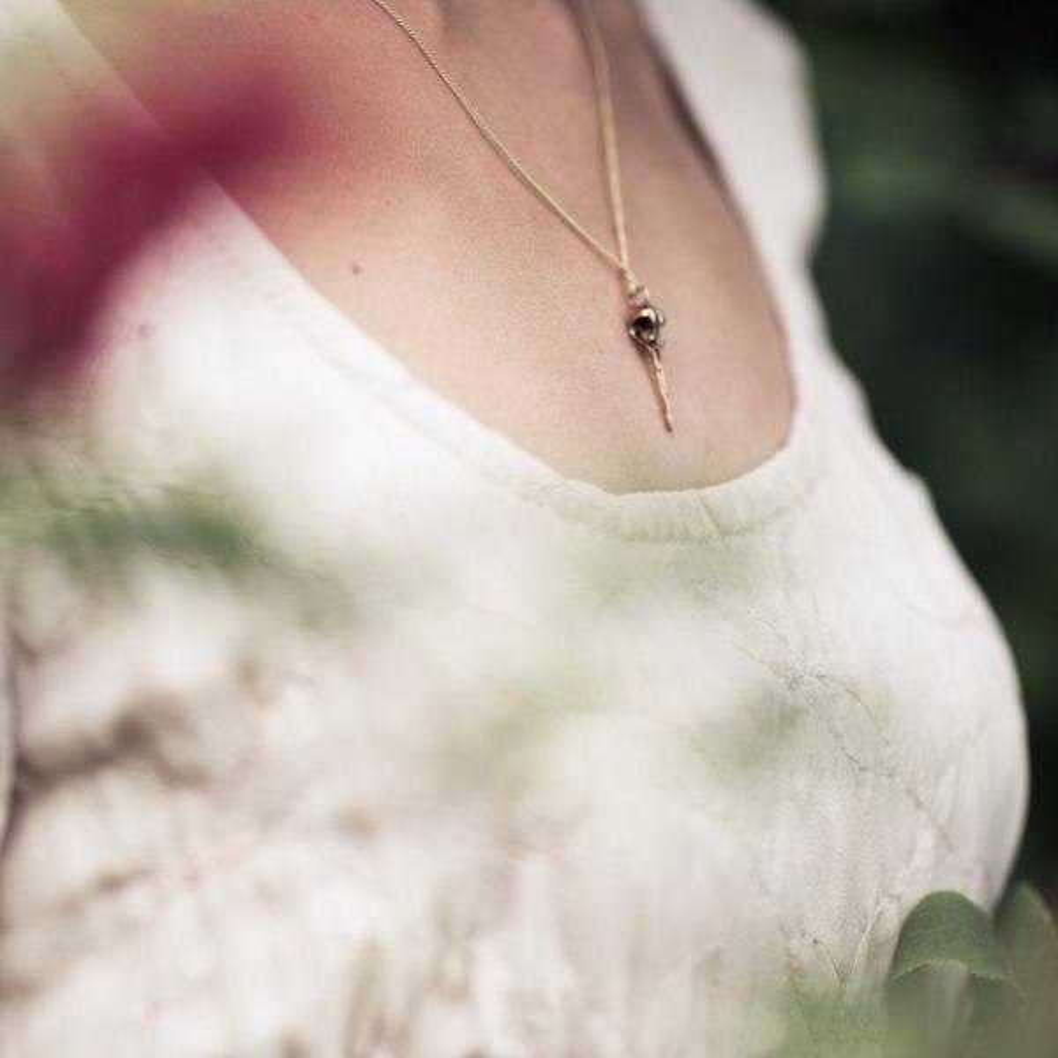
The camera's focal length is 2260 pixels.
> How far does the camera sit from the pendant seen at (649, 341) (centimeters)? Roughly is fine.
51 centimeters
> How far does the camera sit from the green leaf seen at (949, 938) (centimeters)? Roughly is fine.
45 centimeters
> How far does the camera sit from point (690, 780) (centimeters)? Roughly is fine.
45 centimeters
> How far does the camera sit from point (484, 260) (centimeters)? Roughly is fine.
48 centimeters
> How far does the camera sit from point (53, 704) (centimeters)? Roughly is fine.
43 centimeters
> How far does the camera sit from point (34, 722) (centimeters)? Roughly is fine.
43 centimeters
